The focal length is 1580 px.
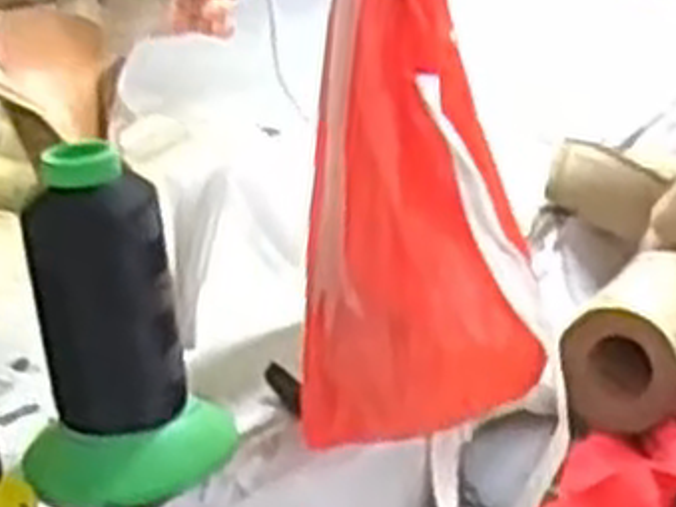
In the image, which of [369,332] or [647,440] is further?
[647,440]

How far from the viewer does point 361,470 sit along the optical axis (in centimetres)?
75.3

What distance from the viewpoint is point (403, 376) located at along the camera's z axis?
660 mm

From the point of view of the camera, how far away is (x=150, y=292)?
656mm

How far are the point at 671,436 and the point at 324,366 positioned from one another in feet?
0.669

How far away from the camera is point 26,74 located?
40.34 inches

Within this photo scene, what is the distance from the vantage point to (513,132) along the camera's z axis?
1.069m

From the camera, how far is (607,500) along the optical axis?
714 millimetres

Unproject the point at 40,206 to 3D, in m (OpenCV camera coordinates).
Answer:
(-0.117, -0.018, 0.638)

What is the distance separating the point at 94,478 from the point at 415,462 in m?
0.178

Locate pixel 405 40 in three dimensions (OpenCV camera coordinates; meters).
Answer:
(0.027, -0.085, 0.639)

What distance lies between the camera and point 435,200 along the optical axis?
652 mm

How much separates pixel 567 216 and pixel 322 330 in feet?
1.047

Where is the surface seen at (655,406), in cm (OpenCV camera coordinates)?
(16.0, 7.7, 79.0)

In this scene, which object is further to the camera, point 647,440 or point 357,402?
point 647,440

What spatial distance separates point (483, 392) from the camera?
67.2cm

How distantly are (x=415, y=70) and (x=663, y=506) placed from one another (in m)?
0.237

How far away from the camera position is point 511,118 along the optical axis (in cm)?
109.3

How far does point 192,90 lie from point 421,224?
59.8 cm

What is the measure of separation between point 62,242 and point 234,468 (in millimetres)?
129
